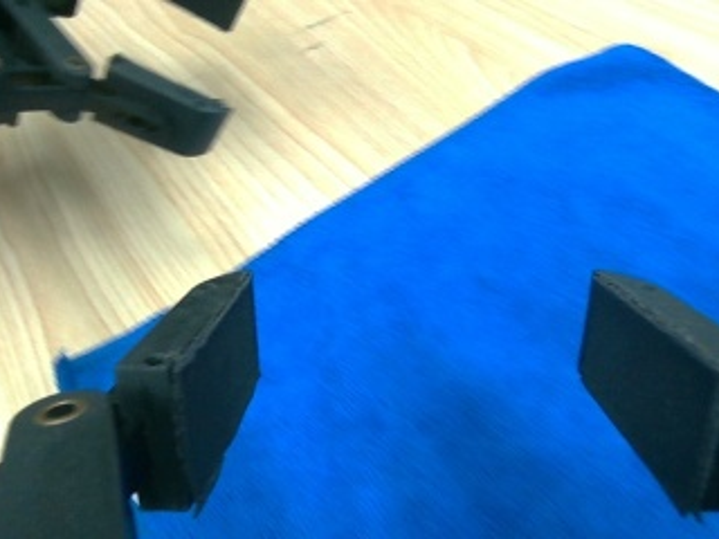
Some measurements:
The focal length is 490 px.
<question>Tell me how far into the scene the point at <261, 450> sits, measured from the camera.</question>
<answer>154 mm from the camera.</answer>
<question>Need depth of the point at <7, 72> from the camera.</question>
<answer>I'd say 139 mm.</answer>
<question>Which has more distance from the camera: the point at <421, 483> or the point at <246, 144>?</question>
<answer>The farther one is the point at <246, 144>.</answer>
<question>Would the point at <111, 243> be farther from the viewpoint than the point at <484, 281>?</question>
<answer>Yes.</answer>
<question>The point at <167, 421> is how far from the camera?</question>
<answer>67 mm or so.</answer>
